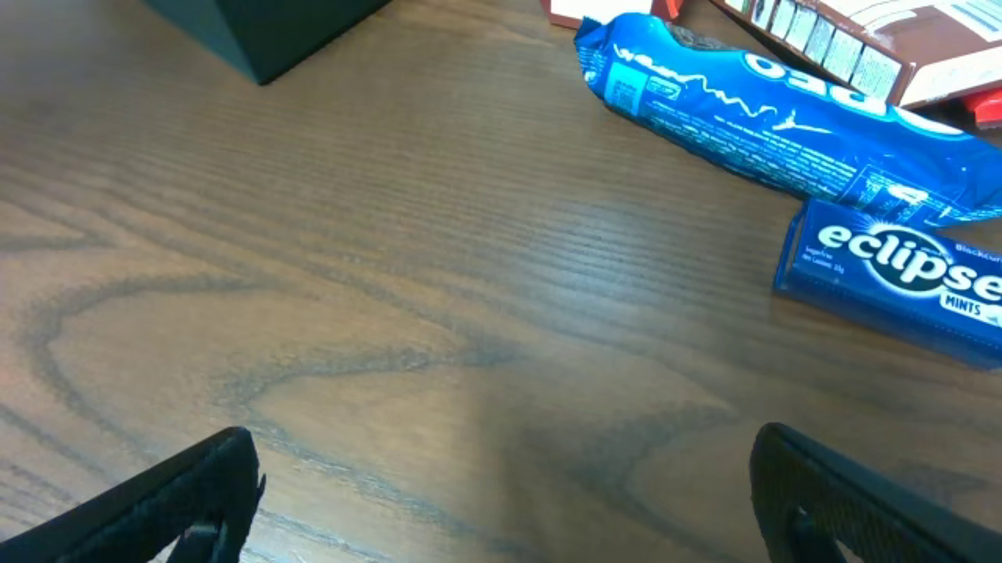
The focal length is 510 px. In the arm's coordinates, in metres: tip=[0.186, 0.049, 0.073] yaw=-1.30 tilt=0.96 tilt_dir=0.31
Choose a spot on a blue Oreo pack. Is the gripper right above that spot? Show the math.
Blue Oreo pack: pixel (816, 139)
Going straight down, the gripper lands at: (509, 514)
Gap right in the picture ≈ 0.121 m
Gap up in the picture ≈ 0.129 m
Picture right, in the arm's axes = (cos(yaw), sin(yaw)) = (cos(-1.30), sin(-1.30)) = (0.267, -0.964)
Picture up, in the arm's axes = (-sin(yaw), cos(yaw)) = (0.964, 0.267)
Move = gap right * picture right + gap up * picture up = 0.121 * (0.267, -0.964) + 0.129 * (0.964, 0.267) = (0.157, -0.082) m
New position = tip + move = (0.186, 0.049) + (0.157, -0.082) = (0.343, -0.033) m
Length of the move = sqrt(0.157^2 + (-0.082)^2) = 0.177 m
Lined up (within 0.02 m)? 0.177 >= 0.02, so no
